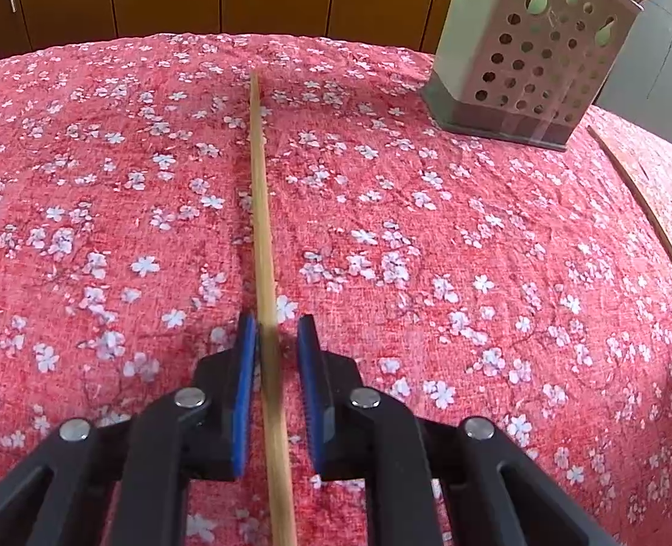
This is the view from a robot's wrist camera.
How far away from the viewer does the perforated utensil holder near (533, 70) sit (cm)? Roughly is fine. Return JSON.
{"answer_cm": 19}
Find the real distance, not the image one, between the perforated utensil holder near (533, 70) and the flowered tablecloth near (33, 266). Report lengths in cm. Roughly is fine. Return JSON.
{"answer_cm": 30}
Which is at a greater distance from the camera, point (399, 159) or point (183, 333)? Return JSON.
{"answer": "point (399, 159)"}
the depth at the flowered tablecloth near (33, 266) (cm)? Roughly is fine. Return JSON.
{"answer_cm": 12}
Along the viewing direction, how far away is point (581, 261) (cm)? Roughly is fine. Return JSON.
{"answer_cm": 18}
